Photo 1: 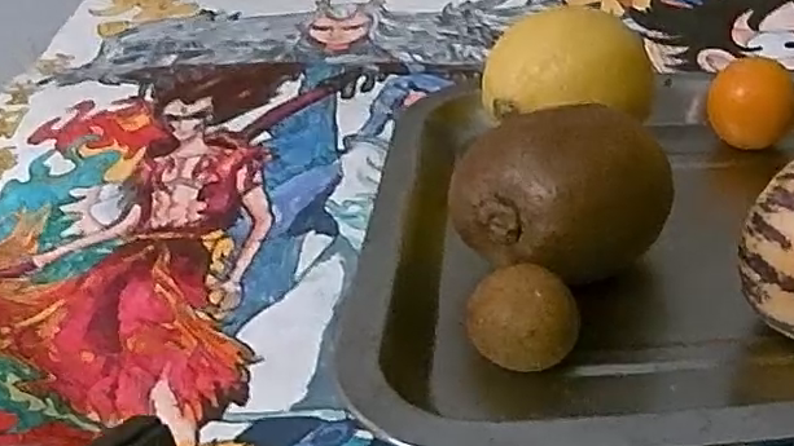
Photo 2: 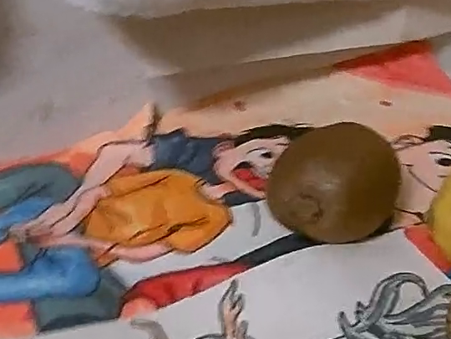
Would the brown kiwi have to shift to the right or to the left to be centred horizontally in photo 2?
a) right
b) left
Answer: b
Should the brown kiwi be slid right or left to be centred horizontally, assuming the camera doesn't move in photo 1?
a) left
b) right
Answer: a
